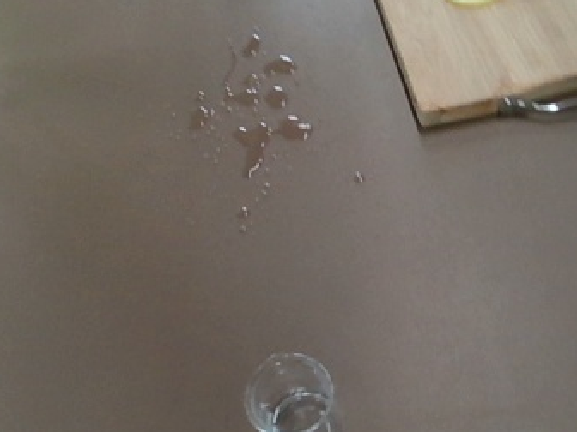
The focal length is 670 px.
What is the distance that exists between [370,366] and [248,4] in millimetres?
431

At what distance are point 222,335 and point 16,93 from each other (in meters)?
0.389

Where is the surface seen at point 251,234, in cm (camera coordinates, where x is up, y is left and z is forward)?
(-1.4, 2.8, 50.2)

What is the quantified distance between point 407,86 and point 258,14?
0.196 meters

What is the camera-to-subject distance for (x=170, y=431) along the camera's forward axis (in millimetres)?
411

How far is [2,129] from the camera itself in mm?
649

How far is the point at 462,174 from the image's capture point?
0.498m

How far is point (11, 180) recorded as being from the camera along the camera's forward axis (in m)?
0.598

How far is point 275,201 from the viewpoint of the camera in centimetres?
51.8

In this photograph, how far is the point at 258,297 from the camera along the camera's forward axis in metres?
0.464

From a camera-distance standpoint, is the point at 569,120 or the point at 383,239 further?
the point at 569,120

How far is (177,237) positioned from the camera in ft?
1.687

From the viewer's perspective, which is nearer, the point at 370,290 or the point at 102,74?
the point at 370,290

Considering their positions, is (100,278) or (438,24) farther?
(438,24)

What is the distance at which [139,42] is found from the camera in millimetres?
695

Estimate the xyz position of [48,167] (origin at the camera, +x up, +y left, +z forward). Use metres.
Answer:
(0.044, 0.217, 0.600)

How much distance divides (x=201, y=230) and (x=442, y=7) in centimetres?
29.1
